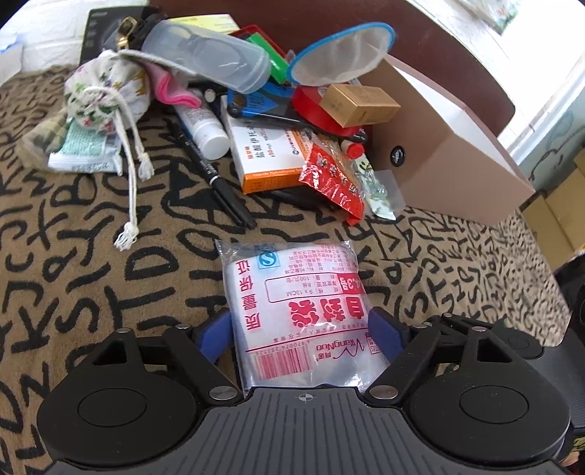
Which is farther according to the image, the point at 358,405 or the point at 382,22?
the point at 382,22

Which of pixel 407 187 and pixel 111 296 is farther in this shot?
pixel 407 187

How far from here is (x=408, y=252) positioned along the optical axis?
0.267 metres

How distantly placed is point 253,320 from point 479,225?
0.450 metres

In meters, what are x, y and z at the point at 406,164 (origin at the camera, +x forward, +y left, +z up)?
(0.286, -0.117, 0.097)

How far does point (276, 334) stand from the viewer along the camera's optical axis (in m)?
0.129

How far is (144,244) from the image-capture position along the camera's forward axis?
0.509ft

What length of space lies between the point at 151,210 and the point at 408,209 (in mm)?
285

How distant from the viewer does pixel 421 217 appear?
324mm

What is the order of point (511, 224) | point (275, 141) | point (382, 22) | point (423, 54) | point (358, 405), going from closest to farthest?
point (358, 405)
point (275, 141)
point (382, 22)
point (423, 54)
point (511, 224)

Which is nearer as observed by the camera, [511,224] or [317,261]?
[317,261]

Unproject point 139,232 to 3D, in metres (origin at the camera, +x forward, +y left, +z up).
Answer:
(0.158, 0.109, 0.011)

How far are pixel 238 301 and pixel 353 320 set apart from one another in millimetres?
61

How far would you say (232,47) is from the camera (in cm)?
18.1

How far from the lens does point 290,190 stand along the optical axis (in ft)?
0.742

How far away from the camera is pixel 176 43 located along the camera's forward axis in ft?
0.604

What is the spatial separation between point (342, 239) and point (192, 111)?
0.185m

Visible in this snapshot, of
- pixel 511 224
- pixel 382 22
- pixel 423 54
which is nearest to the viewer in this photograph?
pixel 382 22

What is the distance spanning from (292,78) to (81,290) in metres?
0.213

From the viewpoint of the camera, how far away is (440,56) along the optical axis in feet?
1.264

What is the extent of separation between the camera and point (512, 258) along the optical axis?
1.379ft

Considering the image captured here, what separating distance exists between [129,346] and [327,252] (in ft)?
0.381

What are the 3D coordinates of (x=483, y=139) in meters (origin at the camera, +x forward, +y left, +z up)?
(0.449, -0.377, 0.230)
